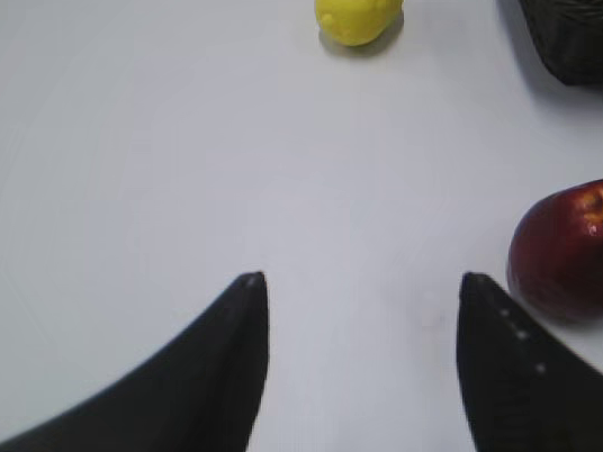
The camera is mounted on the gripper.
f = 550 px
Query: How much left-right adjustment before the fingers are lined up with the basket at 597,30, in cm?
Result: 15.0 centimetres right to line up with the basket at 597,30.
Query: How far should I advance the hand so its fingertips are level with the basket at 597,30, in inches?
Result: I'd say 10.1 inches.
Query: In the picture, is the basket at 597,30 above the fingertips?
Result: Yes.
